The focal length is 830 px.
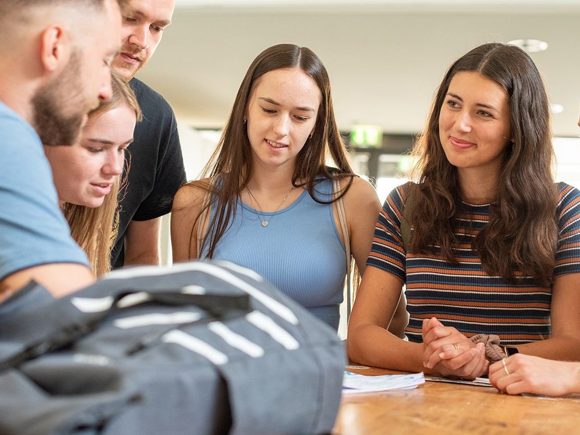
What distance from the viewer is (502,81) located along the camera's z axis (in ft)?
6.48

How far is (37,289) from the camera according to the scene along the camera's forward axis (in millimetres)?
874

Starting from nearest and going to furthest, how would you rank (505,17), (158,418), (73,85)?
(158,418)
(73,85)
(505,17)

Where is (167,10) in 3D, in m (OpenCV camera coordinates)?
(-0.33, -0.55, 2.19)

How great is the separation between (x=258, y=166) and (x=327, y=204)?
24 cm

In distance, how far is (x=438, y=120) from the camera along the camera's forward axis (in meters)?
2.13

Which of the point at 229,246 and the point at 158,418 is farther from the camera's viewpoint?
the point at 229,246

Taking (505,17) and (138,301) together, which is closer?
(138,301)

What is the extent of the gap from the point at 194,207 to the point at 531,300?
93cm

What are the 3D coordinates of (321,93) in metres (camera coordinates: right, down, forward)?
(0.09, -0.35, 2.35)

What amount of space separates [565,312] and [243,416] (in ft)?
3.98

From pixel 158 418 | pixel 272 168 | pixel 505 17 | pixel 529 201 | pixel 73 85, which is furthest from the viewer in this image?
pixel 505 17

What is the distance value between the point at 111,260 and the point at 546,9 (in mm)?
3000

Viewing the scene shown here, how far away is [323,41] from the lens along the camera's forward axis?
18.1 ft

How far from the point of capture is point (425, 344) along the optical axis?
1664 millimetres

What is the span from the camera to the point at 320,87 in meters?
2.34

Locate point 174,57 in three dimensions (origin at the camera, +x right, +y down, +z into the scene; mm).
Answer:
(-888, -1225, 6296)

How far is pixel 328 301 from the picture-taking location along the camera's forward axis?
2.18m

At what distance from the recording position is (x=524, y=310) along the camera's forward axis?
75.0 inches

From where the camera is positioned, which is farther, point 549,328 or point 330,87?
point 330,87

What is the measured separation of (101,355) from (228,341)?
0.12 metres

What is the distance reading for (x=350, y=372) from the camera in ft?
5.45

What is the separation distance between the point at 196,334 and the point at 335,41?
16.0 feet
